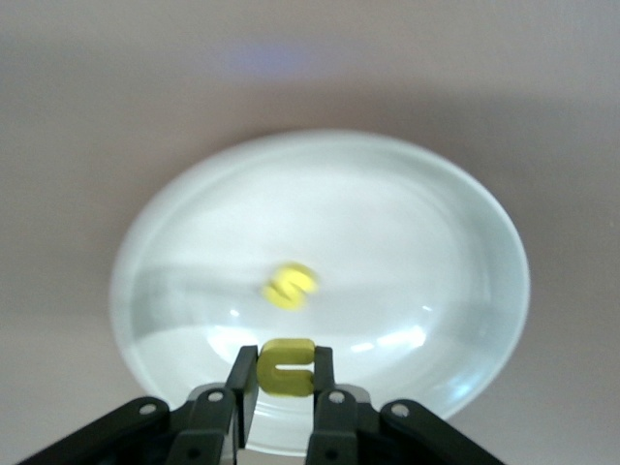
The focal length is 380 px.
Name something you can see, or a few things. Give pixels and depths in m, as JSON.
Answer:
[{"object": "beige plate", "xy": [407, 252], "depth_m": 0.188}]

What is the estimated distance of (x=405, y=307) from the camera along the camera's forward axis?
0.20 meters

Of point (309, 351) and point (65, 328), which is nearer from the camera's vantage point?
point (309, 351)

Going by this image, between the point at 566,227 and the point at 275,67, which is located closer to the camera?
the point at 275,67

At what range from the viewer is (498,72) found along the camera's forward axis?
0.16 meters

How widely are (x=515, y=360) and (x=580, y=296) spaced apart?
2.16 inches

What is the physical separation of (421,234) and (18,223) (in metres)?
0.20

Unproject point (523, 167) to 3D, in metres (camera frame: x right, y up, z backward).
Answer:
(0.100, 0.032, -0.176)

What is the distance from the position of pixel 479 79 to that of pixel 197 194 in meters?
0.13

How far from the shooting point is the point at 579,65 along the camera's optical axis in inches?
6.15

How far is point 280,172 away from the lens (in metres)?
0.16

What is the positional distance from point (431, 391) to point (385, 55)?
186mm

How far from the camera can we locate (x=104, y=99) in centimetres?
15.6

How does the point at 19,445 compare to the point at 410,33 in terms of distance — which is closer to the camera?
the point at 410,33

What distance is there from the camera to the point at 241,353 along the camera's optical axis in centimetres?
15.0

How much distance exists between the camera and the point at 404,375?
0.737 feet

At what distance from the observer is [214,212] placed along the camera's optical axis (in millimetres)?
171

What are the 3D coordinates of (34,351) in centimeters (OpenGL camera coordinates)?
(-16.3, -6.9, -21.7)
